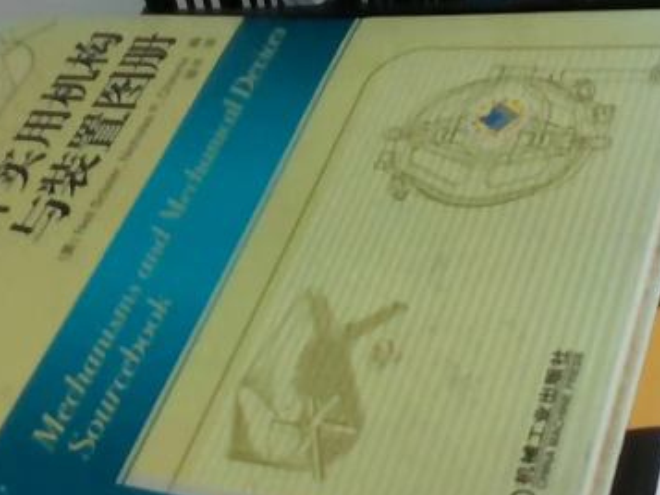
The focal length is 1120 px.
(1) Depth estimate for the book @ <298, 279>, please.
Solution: 0.296 m
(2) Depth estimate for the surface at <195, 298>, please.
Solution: 0.301 m
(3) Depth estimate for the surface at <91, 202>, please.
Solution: 0.337 m
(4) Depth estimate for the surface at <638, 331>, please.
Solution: 0.266 m
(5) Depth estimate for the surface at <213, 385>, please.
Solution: 0.281 m
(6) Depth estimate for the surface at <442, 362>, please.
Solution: 0.267 m
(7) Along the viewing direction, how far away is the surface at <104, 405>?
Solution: 0.287 m
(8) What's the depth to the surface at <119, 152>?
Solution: 0.347 m
